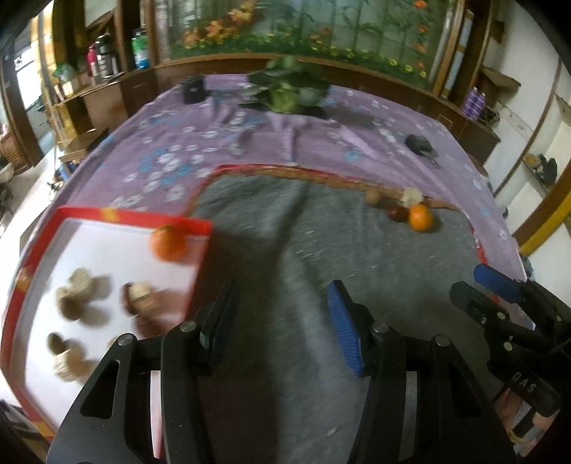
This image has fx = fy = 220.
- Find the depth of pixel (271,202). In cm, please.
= 23.8
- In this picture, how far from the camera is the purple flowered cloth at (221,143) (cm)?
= 30.9
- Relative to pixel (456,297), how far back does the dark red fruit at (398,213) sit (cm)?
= 11.9
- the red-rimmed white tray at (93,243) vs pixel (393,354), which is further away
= red-rimmed white tray at (93,243)
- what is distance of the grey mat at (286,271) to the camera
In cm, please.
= 19.2
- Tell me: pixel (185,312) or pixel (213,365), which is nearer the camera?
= pixel (213,365)
